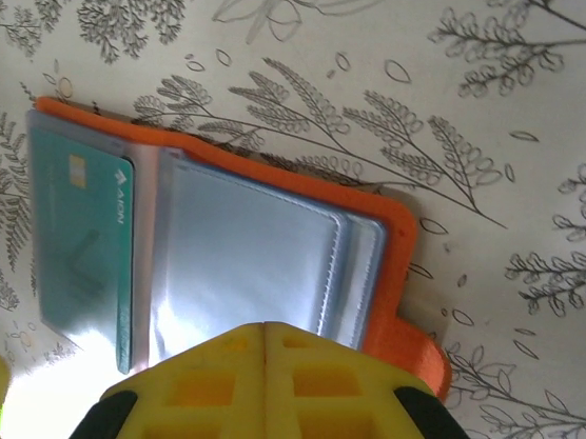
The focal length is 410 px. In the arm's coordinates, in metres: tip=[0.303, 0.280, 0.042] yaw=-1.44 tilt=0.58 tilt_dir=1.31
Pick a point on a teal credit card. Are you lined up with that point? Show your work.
Teal credit card: pixel (81, 183)
Spot straight below the gripper: (297, 309)
Offset right in the image ≈ -0.081 m
Offset up in the image ≈ 0.026 m
Image right, in the arm's axes = (cos(yaw), sin(yaw)) = (cos(-1.44), sin(-1.44)) = (0.130, -0.991)
Image up, in the arm's axes = (-sin(yaw), cos(yaw)) = (0.991, 0.130)
Move = offset right * image right + offset up * image up = -0.081 * (0.130, -0.991) + 0.026 * (0.991, 0.130) = (0.015, 0.084) m
New position = tip + move = (0.303, 0.280) + (0.015, 0.084) = (0.318, 0.364) m
Length of the move = sqrt(0.015^2 + 0.084^2) = 0.085 m
Lined up (within 0.02 m)? 0.085 >= 0.02, so no
